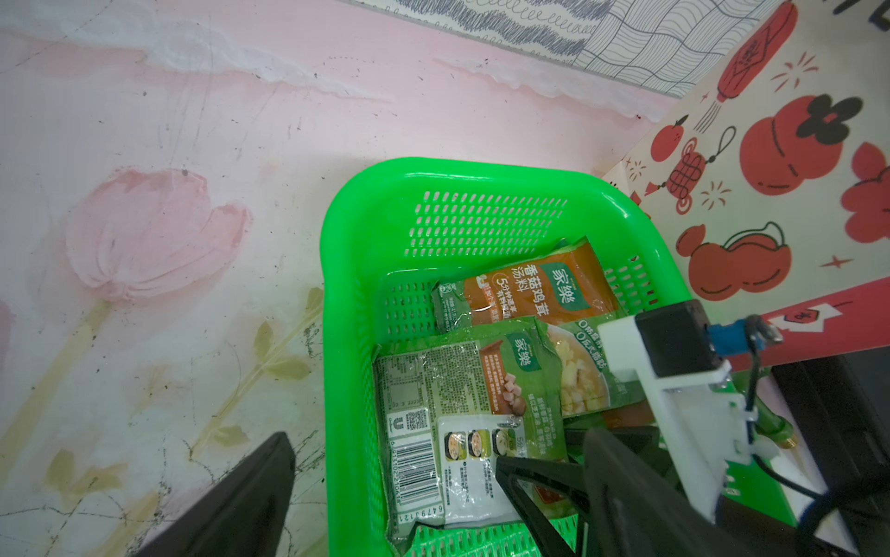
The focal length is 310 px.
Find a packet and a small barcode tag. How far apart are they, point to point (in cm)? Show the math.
Packet: pixel (467, 387), depth ≈ 23.0 cm
Small barcode tag: pixel (415, 478), depth ≈ 20.8 cm
Offset across the image ≈ 6.1 cm
Depth offset = 23.0 - 20.8 = 2.2 cm
Straight-line distance = sqrt(offset across the image^2 + depth offset^2) = sqrt(6.1^2 + 2.2^2) = 6.5 cm
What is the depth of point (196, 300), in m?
0.225
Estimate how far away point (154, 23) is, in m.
0.305
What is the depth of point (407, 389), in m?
0.228
